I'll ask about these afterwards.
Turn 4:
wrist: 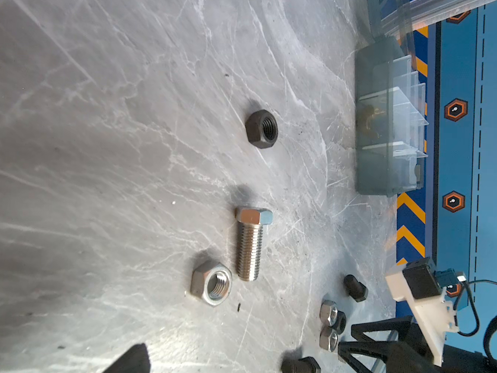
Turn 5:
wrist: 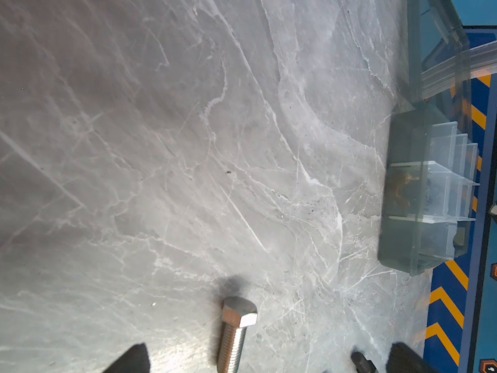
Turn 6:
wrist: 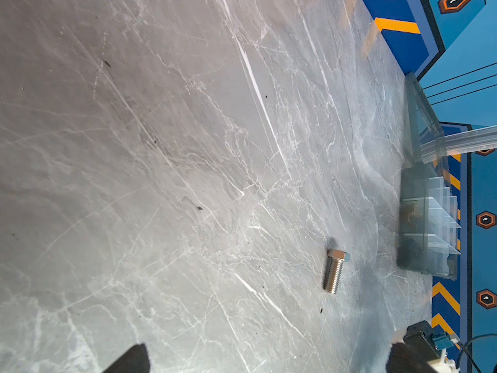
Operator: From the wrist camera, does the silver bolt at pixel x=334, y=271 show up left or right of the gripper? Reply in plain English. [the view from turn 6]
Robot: I'd say right.
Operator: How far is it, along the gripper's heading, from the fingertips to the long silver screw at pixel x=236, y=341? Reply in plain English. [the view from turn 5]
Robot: About 5.9 centimetres, forward only.
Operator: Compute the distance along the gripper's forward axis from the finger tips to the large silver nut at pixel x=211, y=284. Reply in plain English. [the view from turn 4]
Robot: 6.3 centimetres.
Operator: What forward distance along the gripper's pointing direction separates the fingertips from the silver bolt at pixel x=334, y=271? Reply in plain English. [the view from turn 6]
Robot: Approximately 18.5 centimetres.
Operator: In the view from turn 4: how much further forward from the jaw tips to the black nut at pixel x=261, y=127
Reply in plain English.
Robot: The black nut at pixel x=261, y=127 is 13.0 centimetres ahead.
